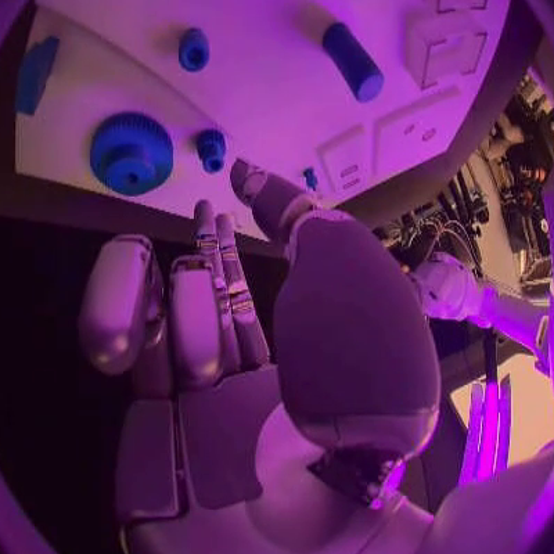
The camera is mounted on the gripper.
**Along the viewing direction, how far away is the blue cylinder located at (352,63)?**
~0.059 m

**In the actual world, the spot at pixel (186,234) is how far from the spot at pixel (227,161)?**
~0.136 m

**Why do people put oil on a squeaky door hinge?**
Oil reduces the friction between the hinge's moving parts, which stops the squeak.

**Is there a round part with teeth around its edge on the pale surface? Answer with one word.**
Yes

**I'd like the distance from the camera to the spot at pixel (186,234).**
~0.247 m

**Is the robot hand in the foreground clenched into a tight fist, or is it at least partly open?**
The robot hand is at least partly open, with its fingers and thumb extended forward.

**Say how far the blue cylinder located at (352,63) is from the spot at pixel (389,144).**
~0.161 m

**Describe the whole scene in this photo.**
A robotic hand with jointed fingers and a thumb reaches toward a pale surface holding several blue parts, including a toothed gear and a cylinder. Purple light tints most of the view. On the right there is another robot arm or hand, with cluttered cables and equipment in the background.

